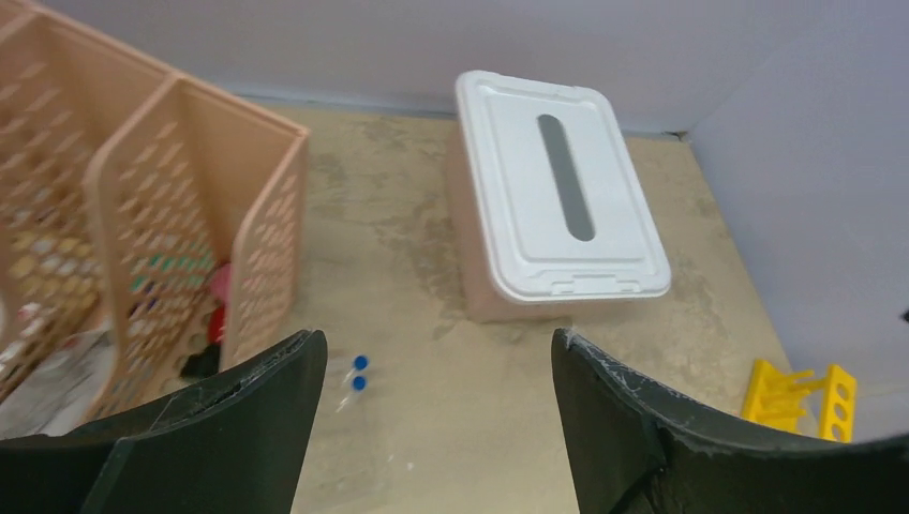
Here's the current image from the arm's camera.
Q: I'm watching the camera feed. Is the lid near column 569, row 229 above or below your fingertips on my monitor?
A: above
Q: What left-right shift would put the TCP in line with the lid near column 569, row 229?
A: right: 121mm
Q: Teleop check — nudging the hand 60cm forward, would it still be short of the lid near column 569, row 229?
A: nope
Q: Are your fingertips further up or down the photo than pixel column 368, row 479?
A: up
